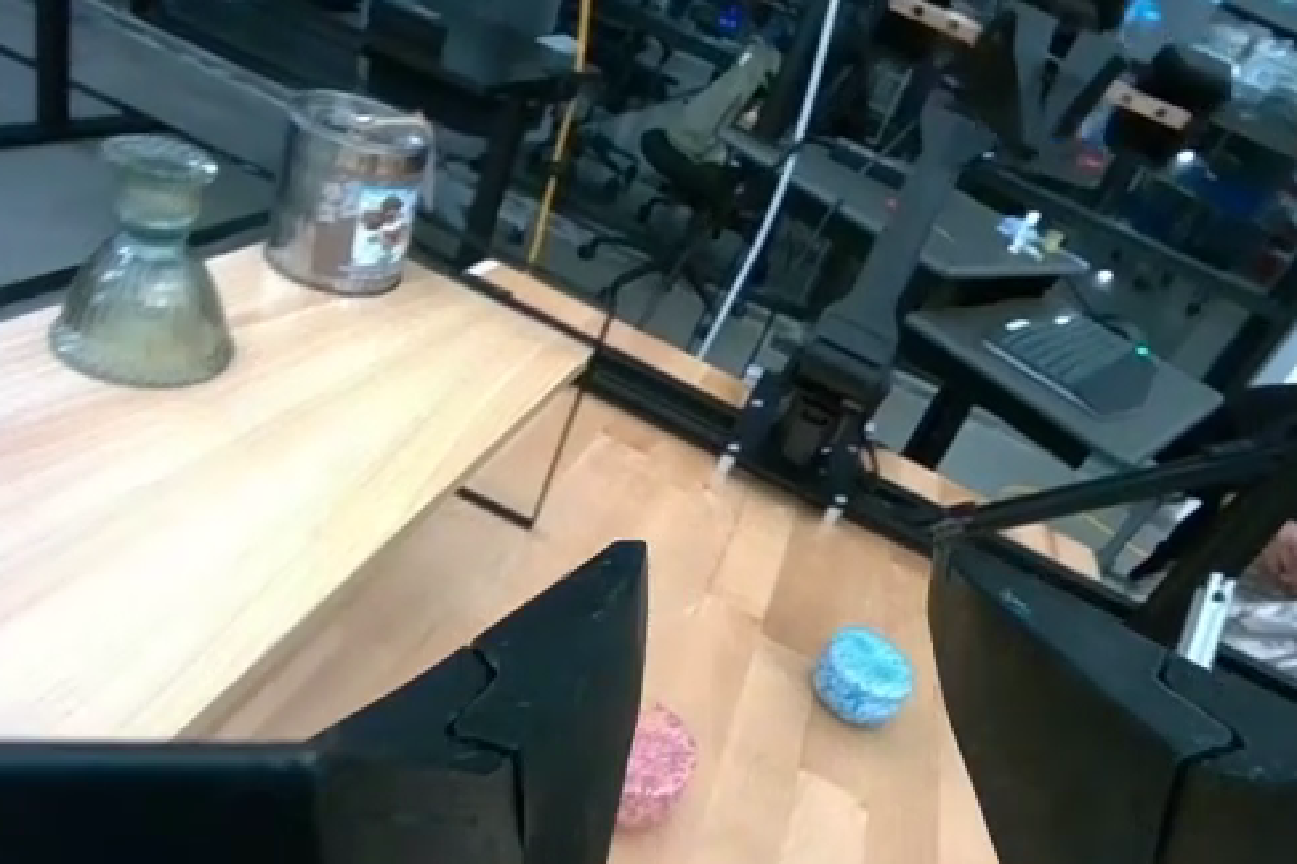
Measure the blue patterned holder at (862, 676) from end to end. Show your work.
Real span ~ 5.9 cm
Endpoints: (826, 653), (903, 705)
Span in pixels = sqrt((903 - 826)**2 + (705 - 653)**2) = 93 px
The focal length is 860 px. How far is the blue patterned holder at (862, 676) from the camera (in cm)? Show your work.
Depth = focal length * real span / span in pixels = 860 * 5.9 / 93 = 54.6 cm
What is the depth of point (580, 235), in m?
3.421
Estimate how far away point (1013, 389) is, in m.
1.117
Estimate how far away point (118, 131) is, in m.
2.730
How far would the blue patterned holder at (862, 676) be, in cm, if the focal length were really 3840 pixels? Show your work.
Depth = focal length * real span / span in pixels = 3840 * 5.9 / 93 = 243.6 cm
